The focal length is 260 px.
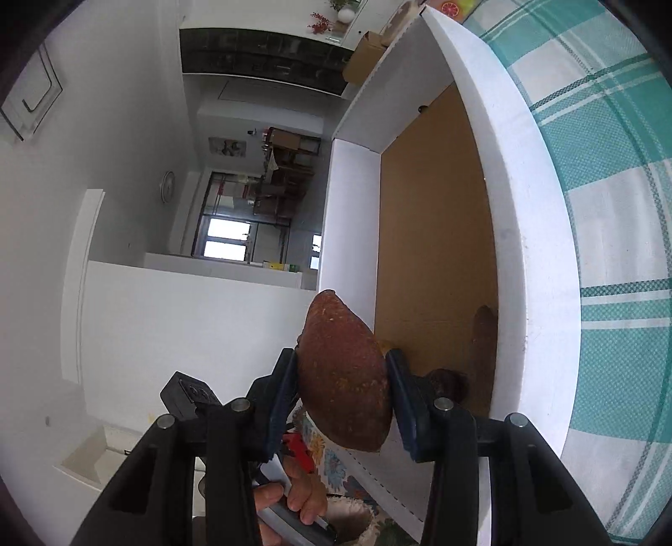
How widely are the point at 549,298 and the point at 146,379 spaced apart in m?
1.987

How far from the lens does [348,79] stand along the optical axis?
7.023ft

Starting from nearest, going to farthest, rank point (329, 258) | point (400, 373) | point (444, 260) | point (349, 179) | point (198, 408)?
point (400, 373) → point (198, 408) → point (444, 260) → point (329, 258) → point (349, 179)

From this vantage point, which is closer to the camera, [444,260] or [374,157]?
[444,260]

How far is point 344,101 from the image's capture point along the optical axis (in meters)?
2.798

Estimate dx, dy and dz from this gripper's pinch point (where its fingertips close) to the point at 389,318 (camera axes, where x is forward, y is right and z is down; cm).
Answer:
(23.5, 6.9, 0.5)

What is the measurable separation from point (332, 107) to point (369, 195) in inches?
155.06

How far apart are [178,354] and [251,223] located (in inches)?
162.78

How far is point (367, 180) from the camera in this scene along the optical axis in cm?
42.3

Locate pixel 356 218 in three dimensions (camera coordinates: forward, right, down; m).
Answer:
(0.404, 0.026, -0.113)

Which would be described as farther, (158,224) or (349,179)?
(158,224)

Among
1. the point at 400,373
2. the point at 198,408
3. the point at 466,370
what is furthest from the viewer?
the point at 466,370

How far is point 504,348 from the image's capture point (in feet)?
0.326

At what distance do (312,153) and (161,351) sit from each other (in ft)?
12.136

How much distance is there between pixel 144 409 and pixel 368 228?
1935 mm

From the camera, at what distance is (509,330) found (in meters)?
0.098

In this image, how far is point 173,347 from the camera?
4.706 feet

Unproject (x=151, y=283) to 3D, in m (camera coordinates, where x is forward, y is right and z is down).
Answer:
(1.397, -1.265, -0.038)

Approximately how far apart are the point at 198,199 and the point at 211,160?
86.5cm

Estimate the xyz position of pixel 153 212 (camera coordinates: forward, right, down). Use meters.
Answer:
(2.868, -2.675, -1.097)

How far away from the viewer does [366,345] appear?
0.366 ft

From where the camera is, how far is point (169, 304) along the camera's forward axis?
144.6 cm

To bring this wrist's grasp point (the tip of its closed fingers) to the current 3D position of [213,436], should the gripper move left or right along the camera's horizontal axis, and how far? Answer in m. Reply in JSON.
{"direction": "left", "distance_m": 0.037}

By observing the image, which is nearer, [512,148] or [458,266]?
[512,148]

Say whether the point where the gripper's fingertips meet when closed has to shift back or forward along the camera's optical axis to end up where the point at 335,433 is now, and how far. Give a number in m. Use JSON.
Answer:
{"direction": "back", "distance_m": 0.038}

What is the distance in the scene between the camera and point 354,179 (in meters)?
0.413

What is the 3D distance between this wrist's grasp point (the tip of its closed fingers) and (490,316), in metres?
0.129
